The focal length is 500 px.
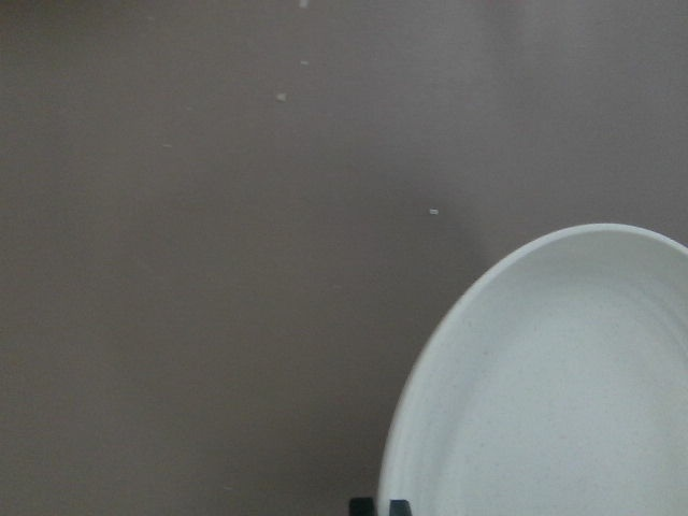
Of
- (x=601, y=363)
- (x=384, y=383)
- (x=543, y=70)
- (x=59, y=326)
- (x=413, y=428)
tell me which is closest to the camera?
(x=413, y=428)

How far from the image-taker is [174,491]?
0.841 ft

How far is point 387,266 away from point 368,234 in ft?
0.07

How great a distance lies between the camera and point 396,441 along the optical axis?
179 millimetres

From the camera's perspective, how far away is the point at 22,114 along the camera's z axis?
0.25m

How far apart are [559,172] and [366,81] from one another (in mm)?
141

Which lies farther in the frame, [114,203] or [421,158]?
[421,158]

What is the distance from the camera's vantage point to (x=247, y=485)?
0.26 m

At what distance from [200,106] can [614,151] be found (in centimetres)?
27.2

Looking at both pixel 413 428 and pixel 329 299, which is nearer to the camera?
pixel 413 428

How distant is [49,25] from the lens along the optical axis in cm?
26.1

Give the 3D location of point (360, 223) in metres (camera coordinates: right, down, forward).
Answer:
(0.009, -0.022, 0.293)

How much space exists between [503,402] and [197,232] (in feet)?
0.57

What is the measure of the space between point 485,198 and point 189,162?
0.18 m

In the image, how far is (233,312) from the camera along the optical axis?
0.27m

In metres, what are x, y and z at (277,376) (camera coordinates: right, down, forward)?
(-0.036, 0.063, 0.272)

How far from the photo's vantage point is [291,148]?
11.31 inches

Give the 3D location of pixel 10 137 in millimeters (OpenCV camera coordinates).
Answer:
(-169, -63, 252)

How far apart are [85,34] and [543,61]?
279mm

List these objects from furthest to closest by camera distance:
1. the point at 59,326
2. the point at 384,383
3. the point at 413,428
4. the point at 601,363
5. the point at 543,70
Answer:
the point at 543,70 > the point at 384,383 > the point at 59,326 > the point at 601,363 > the point at 413,428

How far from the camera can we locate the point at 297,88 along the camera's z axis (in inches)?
11.43

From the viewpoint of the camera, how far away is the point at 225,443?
0.26 metres

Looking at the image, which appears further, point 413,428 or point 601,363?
point 601,363
